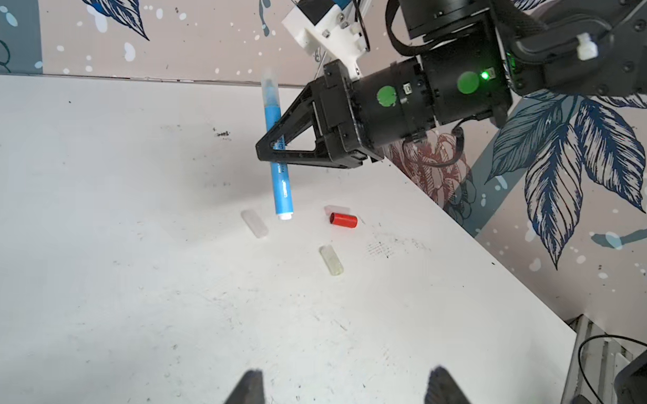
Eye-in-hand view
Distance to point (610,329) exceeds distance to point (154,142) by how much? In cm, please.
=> around 11.2 cm
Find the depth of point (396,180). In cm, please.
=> around 70.1 cm
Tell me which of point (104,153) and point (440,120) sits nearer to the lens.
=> point (440,120)
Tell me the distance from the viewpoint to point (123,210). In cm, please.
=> around 38.8 cm
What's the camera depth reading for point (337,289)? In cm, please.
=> around 43.0 cm
